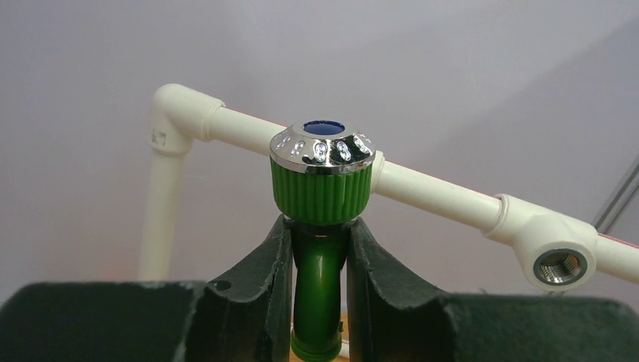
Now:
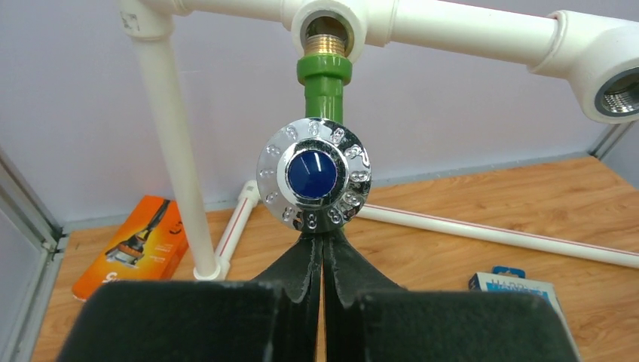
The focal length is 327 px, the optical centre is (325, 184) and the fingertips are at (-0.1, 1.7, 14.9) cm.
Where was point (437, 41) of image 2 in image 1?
[411, 198]
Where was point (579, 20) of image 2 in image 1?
[516, 204]
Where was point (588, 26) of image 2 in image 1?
[523, 209]
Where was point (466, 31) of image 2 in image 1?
[434, 195]
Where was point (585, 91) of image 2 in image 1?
[526, 260]
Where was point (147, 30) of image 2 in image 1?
[170, 147]
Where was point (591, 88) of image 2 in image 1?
[530, 258]
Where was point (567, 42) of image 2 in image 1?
[509, 219]
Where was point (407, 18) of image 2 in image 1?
[388, 178]
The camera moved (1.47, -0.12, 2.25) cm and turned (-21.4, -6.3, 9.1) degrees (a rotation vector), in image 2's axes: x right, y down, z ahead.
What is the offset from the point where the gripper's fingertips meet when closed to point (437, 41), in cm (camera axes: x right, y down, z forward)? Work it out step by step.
Match in image 1: (411, 198)
Lens distortion: small, but the parallax is too slight for a reliable depth
Estimated depth ≈ 17.7 cm
Right of the camera = (x − centre x) × depth / focal length = (437 − 325) × 17.7 / 327 = 6.1 cm
Down from the camera = (y − centre y) × depth / focal length = (41 − 184) × 17.7 / 327 = -7.7 cm
Offset = (right, down, depth) − fingertips = (6.1, -7.7, 17.7) − (-0.1, 1.7, 14.9) = (6.2, -9.4, 2.8) cm
Would the fingertips close on that exact spot? no
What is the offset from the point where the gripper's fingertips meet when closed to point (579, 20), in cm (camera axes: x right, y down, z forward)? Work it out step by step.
Match in image 1: (516, 204)
Lens distortion: small, but the parallax is too slight for a reliable depth
Estimated depth ≈ 16.5 cm
Right of the camera ≈ 13.0 cm
Down from the camera ≈ -8.4 cm
Offset = (right, down, depth) − fingertips = (13.0, -8.4, 16.5) − (-0.1, 1.7, 14.9) = (13.1, -10.1, 1.6) cm
Would the fingertips close on that exact spot? no
